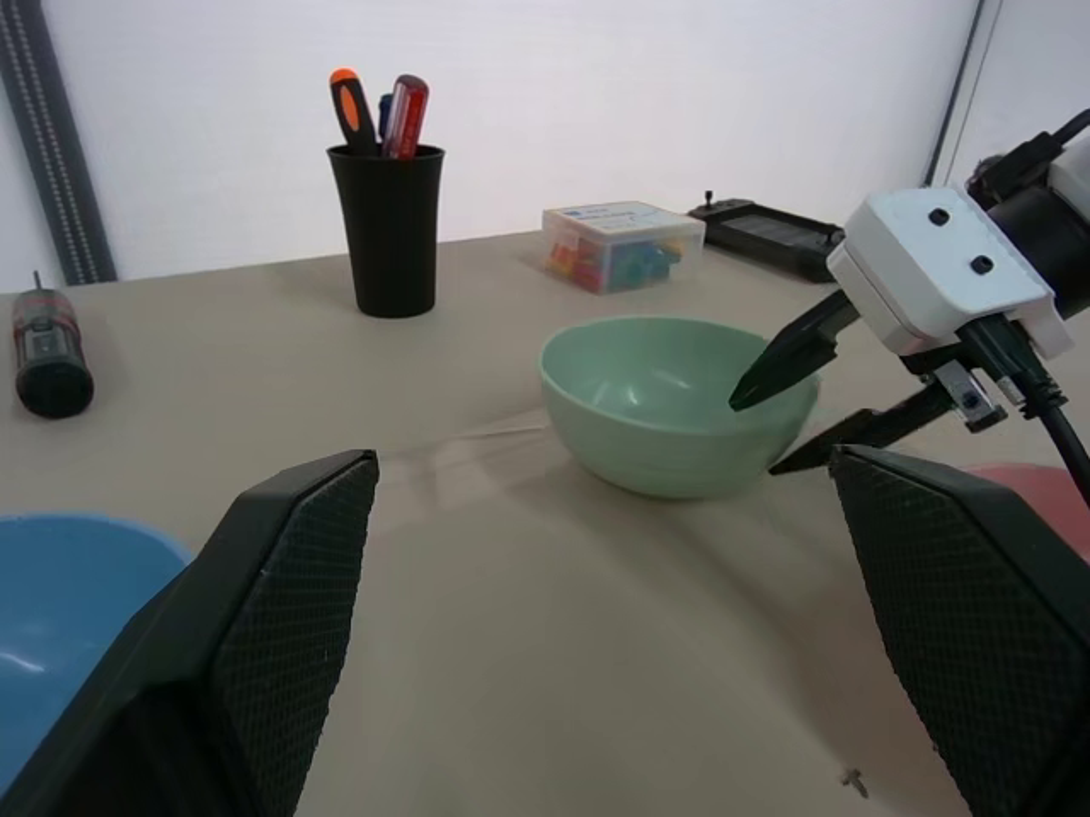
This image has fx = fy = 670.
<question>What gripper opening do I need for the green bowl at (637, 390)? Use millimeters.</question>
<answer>117</answer>
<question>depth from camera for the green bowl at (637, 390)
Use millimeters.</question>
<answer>383</answer>
